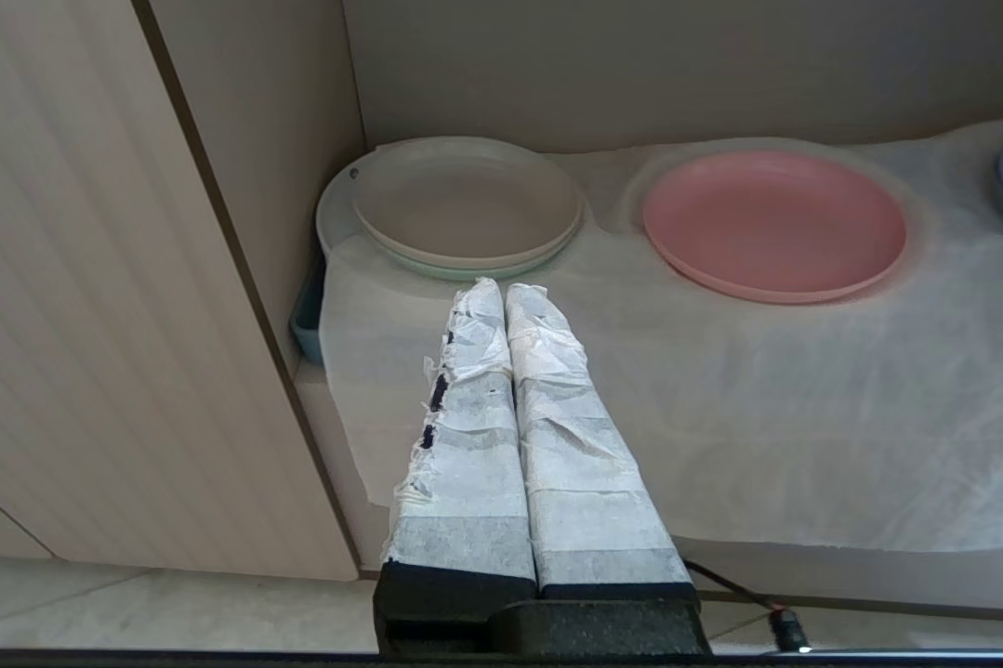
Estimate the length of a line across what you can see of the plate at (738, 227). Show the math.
Physical size ~ 19.2 cm
Opposite edges: (644, 227), (906, 227)
Size in pixels = 906 - 644 = 262 px
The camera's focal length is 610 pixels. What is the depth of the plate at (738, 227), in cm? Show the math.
Distance from the camera = focal length * physical size / size in pixels = 610 * 19.2 / 262 = 44.7 cm
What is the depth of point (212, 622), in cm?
76.2
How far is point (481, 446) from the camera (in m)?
0.09
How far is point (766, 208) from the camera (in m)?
0.51
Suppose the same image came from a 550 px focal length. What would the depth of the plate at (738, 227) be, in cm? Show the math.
Distance from the camera = focal length * physical size / size in pixels = 550 * 19.2 / 262 = 40.3 cm
